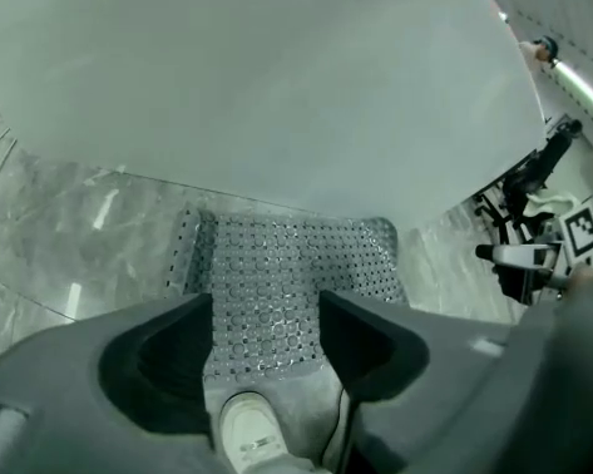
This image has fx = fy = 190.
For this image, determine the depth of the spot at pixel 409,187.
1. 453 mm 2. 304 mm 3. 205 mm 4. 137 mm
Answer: 1
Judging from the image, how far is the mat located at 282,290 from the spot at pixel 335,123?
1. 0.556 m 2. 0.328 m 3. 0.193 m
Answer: 2
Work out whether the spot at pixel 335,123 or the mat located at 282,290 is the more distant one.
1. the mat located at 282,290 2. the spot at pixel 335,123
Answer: 1
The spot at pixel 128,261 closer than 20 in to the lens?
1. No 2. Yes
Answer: 2
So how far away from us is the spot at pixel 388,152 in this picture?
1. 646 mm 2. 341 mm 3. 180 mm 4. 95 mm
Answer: 2
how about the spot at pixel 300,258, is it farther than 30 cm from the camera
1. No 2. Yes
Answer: 2
